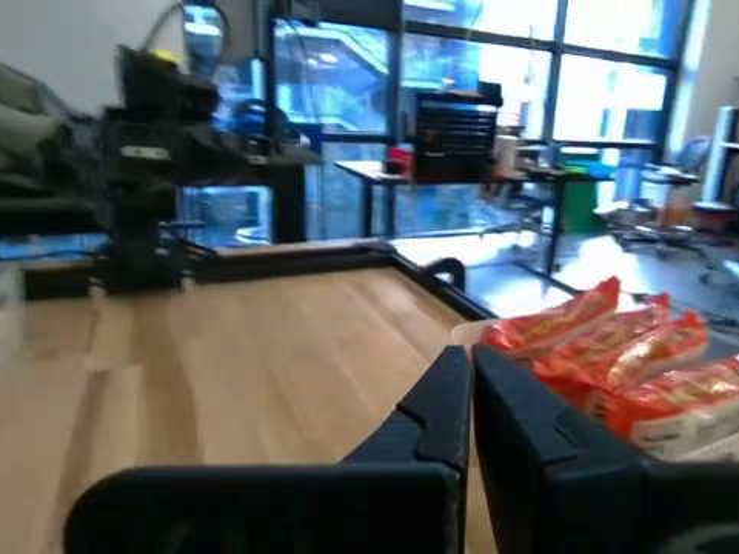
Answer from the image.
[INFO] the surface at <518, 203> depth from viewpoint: 13 ft
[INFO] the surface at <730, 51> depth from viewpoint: 14 ft
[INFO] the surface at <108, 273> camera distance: 2 ft
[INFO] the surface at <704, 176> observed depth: 14 ft
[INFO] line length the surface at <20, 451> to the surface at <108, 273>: 1 ft
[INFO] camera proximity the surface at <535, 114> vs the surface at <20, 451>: the surface at <20, 451>
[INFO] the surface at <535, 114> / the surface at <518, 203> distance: 3 ft
